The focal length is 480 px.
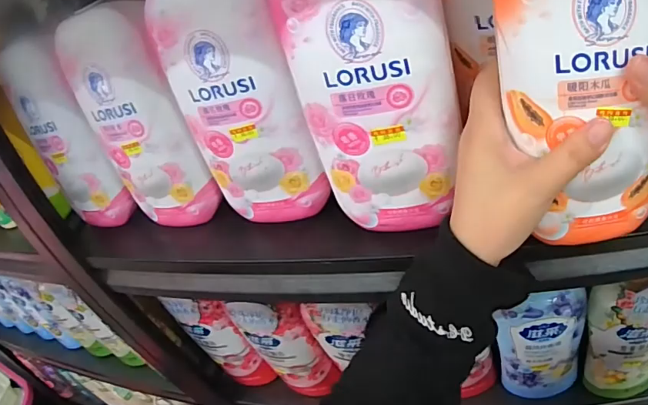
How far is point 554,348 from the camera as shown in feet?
1.467

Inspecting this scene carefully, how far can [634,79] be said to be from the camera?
0.195m

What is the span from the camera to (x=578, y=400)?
52.0 cm

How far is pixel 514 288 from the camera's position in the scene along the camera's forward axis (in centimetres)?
29.8

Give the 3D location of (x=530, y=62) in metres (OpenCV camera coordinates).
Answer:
(0.102, -0.071, 0.215)

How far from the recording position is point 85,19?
0.311 metres

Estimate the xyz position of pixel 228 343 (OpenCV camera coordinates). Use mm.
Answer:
(-136, 188, 614)

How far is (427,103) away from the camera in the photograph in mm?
283

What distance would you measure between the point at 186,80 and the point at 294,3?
0.109m

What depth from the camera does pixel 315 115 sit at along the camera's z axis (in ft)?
1.018

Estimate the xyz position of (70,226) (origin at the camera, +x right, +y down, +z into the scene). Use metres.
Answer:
(-0.310, 0.037, 0.511)

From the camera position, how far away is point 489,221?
0.255m

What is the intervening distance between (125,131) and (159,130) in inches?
1.25

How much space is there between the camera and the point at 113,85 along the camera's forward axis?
347 millimetres
